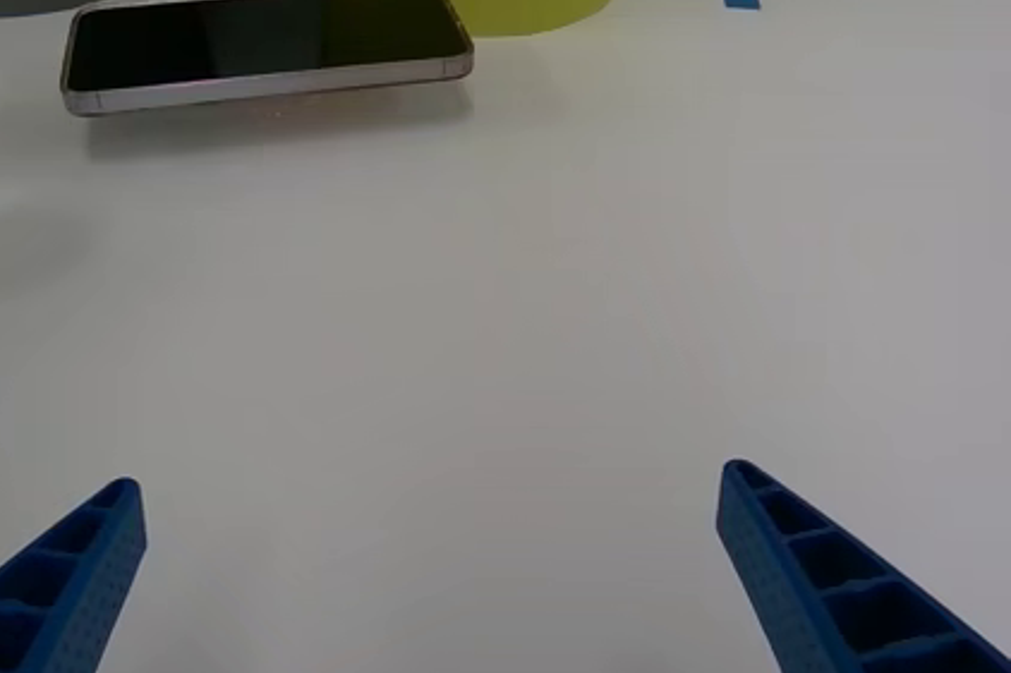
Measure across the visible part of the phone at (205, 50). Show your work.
True size ~ 16.2 cm
Edge pixels: (65, 64), (463, 26)
Size in the image = sqrt((463 - 65)**2 + (64 - 26)**2) = 400 px
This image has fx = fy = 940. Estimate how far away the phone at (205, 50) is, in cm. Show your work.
Depth = focal length * true size / size in the image = 940 * 16.2 / 400 = 38.1 cm
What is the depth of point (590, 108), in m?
0.417
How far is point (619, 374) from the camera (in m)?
0.287
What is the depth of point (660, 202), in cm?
36.1
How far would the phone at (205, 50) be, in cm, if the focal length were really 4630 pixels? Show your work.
Depth = focal length * true size / size in the image = 4630 * 16.2 / 400 = 187.5 cm
